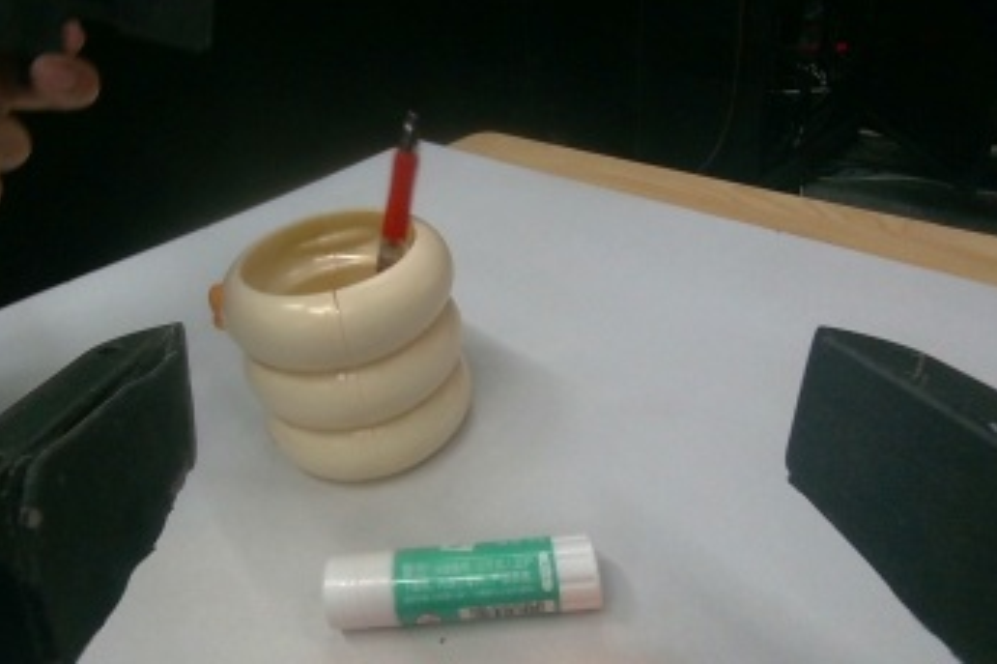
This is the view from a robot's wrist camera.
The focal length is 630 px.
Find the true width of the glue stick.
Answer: Around 0.9 inches.
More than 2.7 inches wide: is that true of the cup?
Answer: Yes.
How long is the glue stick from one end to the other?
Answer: Around 3.7 inches.
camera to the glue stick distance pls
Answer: Around 8.4 inches.
